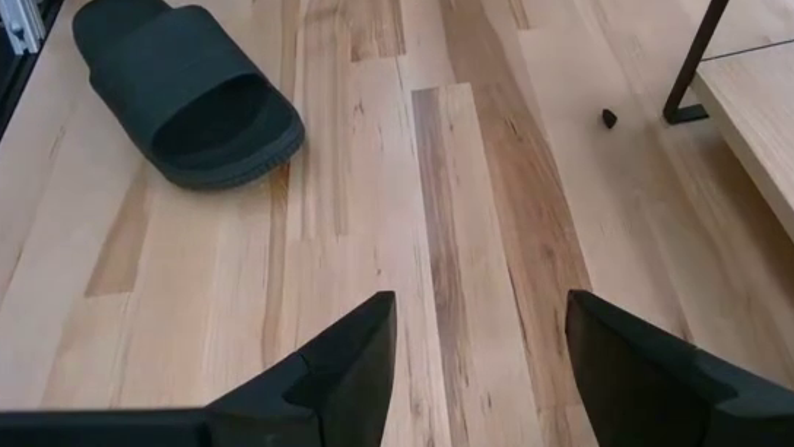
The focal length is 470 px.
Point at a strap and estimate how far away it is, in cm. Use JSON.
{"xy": [178, 54], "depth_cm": 30.1}
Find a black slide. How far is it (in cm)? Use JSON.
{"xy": [210, 123], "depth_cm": 31.8}
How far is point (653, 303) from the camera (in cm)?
25.7
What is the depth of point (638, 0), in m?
0.380
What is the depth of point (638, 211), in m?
0.286
